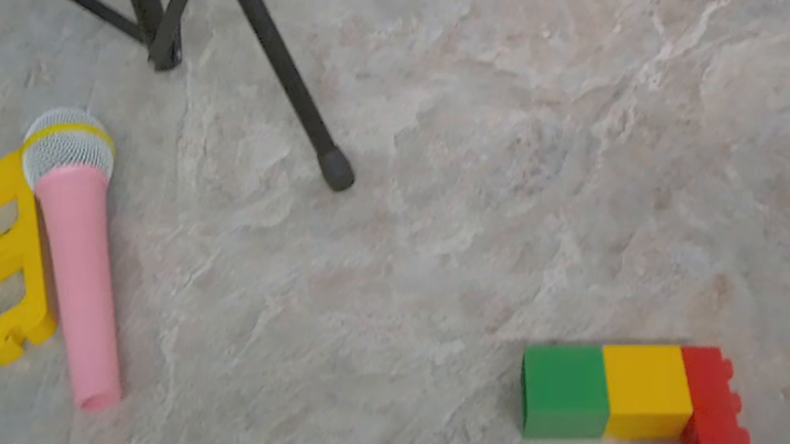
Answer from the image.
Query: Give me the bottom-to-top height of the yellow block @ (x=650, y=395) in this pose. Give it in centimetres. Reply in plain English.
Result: The yellow block @ (x=650, y=395) stands 2.8 cm high.
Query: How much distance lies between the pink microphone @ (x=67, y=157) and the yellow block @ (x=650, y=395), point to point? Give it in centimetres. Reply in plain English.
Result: In the real scene, the pink microphone @ (x=67, y=157) and the yellow block @ (x=650, y=395) are separated by 34.1 cm, point to point.
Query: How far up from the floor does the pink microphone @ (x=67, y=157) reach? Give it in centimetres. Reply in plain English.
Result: In this pose, the height of the pink microphone @ (x=67, y=157) is 4.6 cm.
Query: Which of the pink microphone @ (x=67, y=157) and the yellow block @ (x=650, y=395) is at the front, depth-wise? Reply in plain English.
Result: The pink microphone @ (x=67, y=157) and the yellow block @ (x=650, y=395) differ in depth, and the closer of them is the yellow block.
